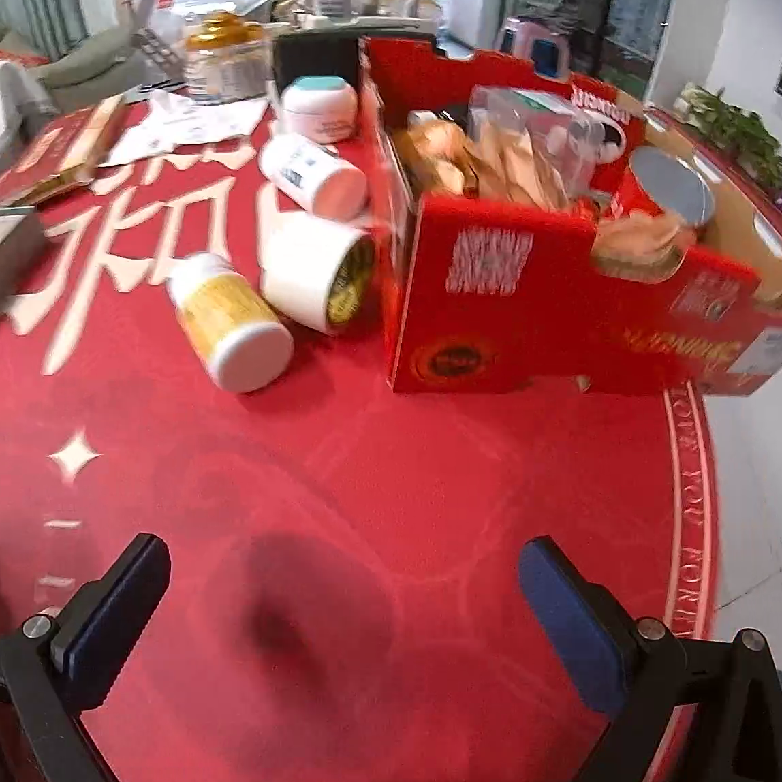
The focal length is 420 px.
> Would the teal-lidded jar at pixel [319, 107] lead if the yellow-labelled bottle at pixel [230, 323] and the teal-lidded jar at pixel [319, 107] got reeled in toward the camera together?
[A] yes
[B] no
B
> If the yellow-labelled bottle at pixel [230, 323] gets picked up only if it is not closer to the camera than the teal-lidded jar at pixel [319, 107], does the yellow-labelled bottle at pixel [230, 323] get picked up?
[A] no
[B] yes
A
